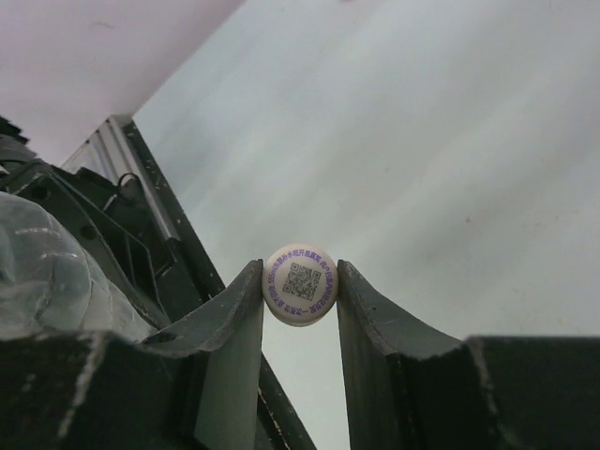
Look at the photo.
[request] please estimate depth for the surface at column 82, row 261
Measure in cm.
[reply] Approx. 15.8 cm
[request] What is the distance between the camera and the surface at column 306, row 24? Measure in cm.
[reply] Approx. 56.7 cm
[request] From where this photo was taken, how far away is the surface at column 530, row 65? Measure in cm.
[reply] Approx. 38.0 cm
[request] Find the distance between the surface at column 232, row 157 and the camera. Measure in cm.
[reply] Approx. 52.8 cm
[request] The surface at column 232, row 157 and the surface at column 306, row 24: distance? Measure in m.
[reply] Approx. 0.243 m
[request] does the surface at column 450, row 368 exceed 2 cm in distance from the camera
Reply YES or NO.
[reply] YES
